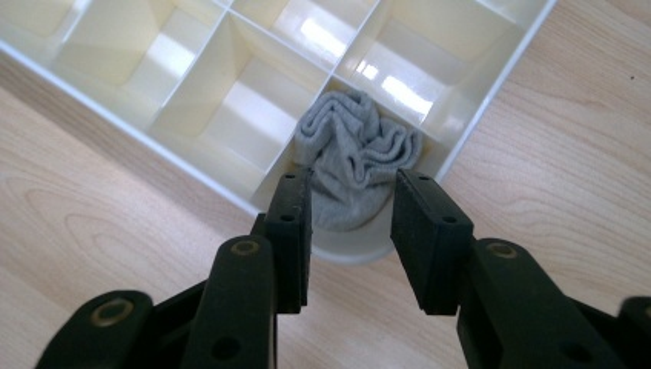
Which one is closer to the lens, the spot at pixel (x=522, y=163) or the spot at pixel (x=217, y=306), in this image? spot at pixel (x=217, y=306)
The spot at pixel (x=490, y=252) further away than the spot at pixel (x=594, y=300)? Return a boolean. false
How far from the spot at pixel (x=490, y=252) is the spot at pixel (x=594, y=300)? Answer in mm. 178
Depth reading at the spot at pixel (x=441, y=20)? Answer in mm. 176
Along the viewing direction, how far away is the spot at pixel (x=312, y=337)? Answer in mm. 194
